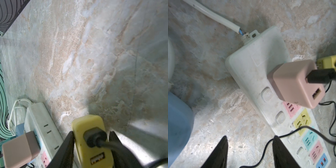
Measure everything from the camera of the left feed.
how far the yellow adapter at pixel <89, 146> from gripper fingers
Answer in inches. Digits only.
0.9
